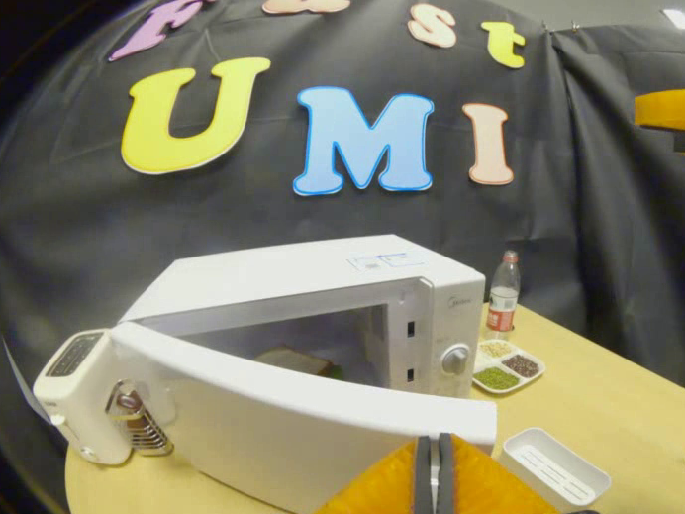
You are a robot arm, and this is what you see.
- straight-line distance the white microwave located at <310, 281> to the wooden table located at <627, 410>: 60.7 centimetres
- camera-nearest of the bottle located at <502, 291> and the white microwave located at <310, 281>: the white microwave
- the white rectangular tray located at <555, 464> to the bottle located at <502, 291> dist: 42.8 centimetres
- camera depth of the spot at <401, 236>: 80.6 centimetres
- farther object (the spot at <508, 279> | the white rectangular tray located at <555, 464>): the spot at <508, 279>
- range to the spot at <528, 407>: 41.5 centimetres
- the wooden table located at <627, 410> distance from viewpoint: 33.1 centimetres
